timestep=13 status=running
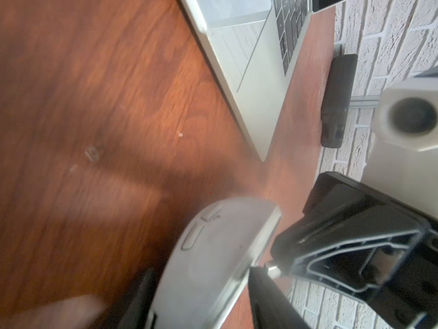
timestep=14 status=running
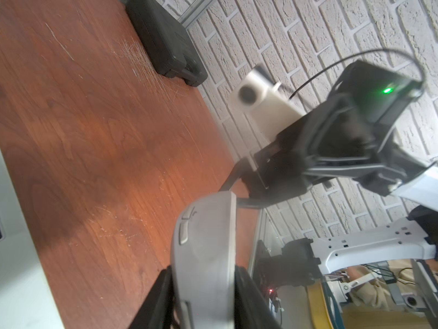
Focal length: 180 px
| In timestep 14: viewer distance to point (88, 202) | 0.20 m. |
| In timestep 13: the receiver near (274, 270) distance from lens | 0.12 m. |
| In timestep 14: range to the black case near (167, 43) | 0.45 m. |
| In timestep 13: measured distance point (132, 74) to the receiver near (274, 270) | 0.13 m. |
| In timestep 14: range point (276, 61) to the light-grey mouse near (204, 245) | 0.70 m. |
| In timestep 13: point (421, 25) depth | 0.53 m. |
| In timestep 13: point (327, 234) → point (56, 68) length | 0.15 m. |
